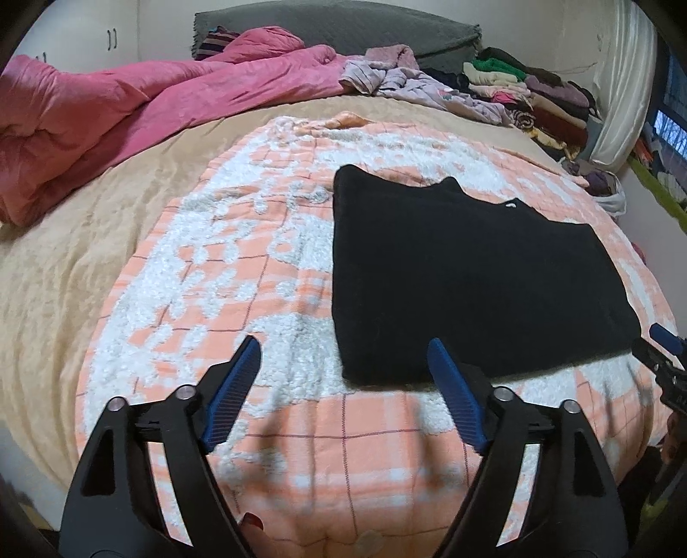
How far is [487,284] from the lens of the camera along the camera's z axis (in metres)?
0.205

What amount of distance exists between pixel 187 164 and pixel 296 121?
0.250 meters

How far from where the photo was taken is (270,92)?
2.000 ft

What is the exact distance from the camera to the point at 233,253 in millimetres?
229

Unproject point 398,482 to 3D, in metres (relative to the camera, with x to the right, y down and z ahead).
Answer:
(0.033, 0.126, 0.120)

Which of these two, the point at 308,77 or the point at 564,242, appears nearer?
the point at 564,242

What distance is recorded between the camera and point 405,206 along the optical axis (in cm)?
26.2

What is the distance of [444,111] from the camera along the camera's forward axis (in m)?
0.755

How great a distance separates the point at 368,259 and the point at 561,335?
0.652 feet

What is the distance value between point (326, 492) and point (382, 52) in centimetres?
186.1

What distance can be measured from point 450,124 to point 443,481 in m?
0.803

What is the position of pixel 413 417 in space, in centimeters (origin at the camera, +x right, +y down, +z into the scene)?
(4.5, 9.3, 14.8)

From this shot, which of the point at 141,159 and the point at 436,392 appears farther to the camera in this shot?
the point at 141,159

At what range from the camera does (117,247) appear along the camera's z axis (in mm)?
227

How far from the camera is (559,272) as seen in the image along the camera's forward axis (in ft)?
0.782

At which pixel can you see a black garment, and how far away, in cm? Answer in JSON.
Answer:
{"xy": [464, 275], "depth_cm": 20.6}

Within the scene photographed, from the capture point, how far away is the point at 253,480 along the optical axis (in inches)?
4.42

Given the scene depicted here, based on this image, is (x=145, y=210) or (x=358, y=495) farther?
(x=145, y=210)
